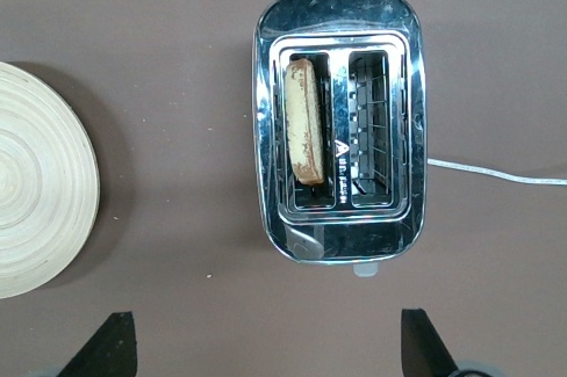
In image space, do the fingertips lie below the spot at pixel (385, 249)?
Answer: Yes.
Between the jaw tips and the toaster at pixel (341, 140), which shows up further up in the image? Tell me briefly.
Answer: In the image, the toaster at pixel (341, 140) appears further up.
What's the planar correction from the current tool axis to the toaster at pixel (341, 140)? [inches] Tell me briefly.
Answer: Approximately 2 inches to the right and 2 inches up.
